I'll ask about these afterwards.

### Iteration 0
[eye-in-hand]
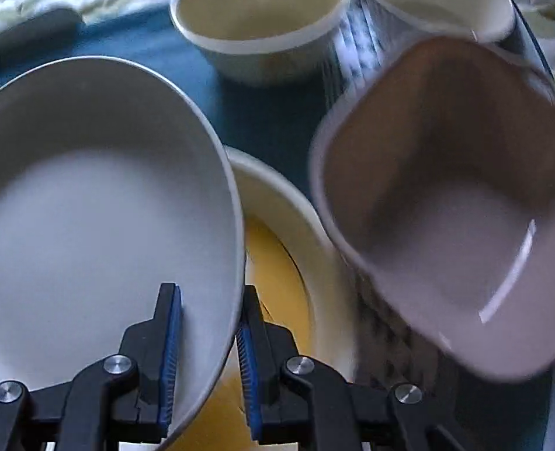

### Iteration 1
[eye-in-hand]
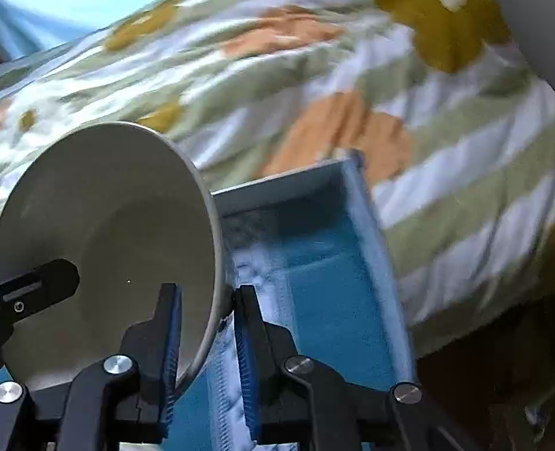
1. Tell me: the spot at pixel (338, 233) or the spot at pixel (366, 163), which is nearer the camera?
The spot at pixel (338, 233)
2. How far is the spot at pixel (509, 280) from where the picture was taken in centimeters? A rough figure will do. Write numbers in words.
Forty-five centimetres
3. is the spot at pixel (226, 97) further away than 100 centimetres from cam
Nope
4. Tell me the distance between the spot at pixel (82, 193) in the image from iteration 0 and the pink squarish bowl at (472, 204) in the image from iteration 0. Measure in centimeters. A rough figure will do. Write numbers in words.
Twenty-one centimetres
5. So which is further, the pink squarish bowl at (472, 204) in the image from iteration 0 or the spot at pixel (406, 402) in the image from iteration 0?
The pink squarish bowl at (472, 204) in the image from iteration 0
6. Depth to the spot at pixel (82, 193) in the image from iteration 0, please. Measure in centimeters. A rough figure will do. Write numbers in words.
Fourteen centimetres
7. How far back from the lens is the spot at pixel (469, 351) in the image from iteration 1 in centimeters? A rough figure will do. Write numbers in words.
Seventy-eight centimetres
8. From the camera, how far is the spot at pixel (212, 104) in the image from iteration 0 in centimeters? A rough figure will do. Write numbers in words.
Twenty-four centimetres
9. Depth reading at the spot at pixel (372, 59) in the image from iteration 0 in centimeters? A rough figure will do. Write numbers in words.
Twenty-four centimetres
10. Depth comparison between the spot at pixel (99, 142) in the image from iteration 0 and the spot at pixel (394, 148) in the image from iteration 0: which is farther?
The spot at pixel (394, 148) in the image from iteration 0
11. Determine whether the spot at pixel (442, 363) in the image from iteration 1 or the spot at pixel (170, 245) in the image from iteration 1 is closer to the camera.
The spot at pixel (170, 245) in the image from iteration 1
